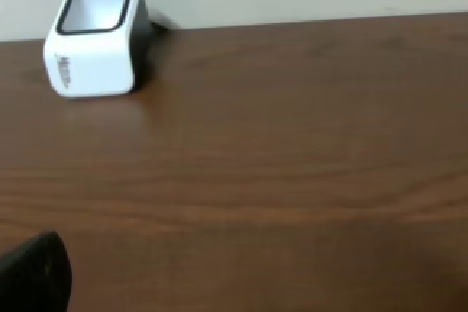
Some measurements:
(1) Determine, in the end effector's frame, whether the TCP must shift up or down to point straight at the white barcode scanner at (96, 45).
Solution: Down.
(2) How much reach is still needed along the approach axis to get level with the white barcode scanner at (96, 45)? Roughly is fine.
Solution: 36 cm.
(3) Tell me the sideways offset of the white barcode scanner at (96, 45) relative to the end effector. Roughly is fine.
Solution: 19 cm left.
